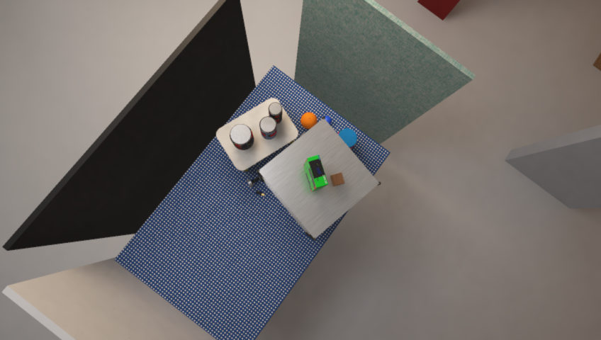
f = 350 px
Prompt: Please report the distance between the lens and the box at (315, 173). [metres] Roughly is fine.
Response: Approx. 1.0 m

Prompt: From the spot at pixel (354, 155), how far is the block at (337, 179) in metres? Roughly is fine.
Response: Approx. 0.1 m

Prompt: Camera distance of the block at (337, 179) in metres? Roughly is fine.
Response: Approx. 1.2 m

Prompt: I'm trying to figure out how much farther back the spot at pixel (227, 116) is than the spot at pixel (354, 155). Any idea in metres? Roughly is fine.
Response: Approx. 0.9 m

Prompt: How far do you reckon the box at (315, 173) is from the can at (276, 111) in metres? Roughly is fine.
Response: Approx. 0.4 m

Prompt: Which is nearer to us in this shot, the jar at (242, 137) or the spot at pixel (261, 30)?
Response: The jar at (242, 137)

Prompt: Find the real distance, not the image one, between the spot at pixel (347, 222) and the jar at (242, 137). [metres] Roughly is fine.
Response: Approx. 1.3 m

